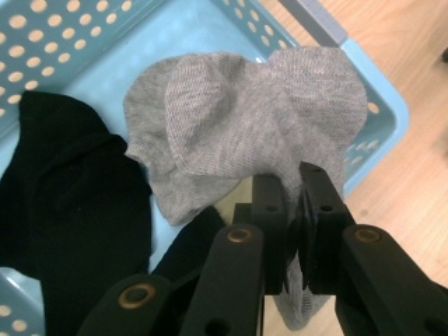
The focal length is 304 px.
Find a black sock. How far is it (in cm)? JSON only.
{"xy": [59, 203], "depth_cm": 22.1}
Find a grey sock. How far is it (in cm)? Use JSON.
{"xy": [255, 118], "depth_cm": 10.6}
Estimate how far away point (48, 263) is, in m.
0.22
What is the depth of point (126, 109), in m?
0.23
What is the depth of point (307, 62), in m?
0.13
